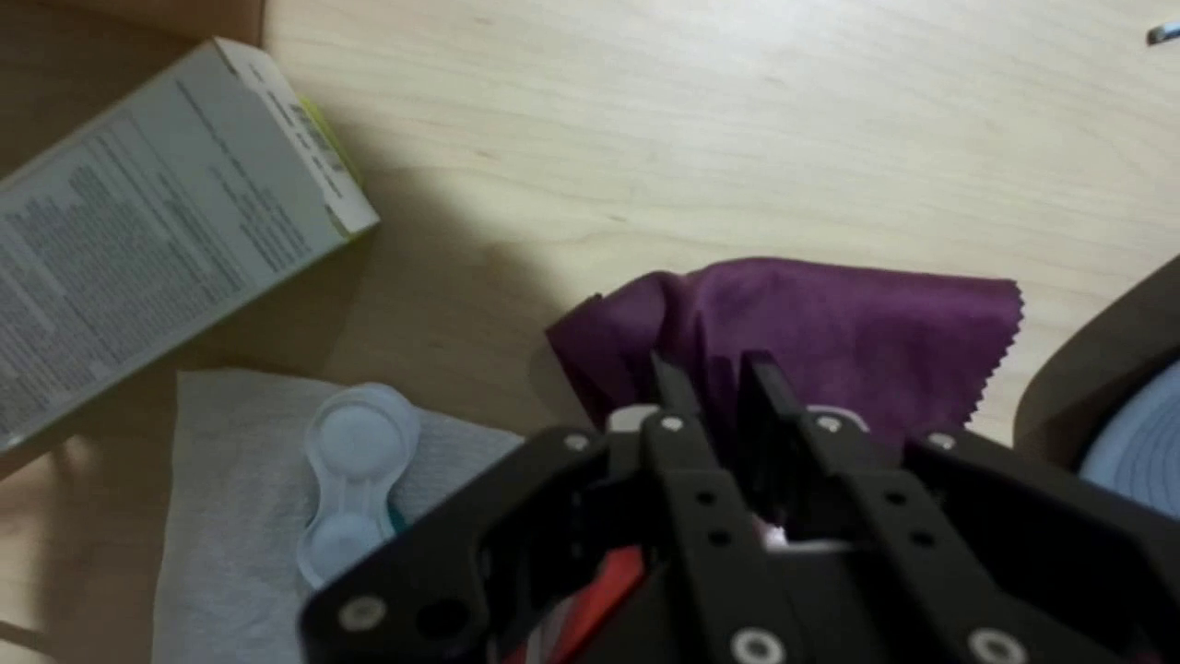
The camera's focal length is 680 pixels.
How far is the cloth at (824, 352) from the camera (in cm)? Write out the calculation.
Real size: about 12.6 cm
Endpoints: (563, 368), (1011, 342)
Apparent size = sqrt((1011 - 563)^2 + (368 - 342)^2) = 449 px
Depth = focal length * real size / apparent size = 680 * 12.6 / 449 = 19.1 cm
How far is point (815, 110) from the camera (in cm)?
18.7
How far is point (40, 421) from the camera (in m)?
0.168
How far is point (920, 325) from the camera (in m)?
0.186
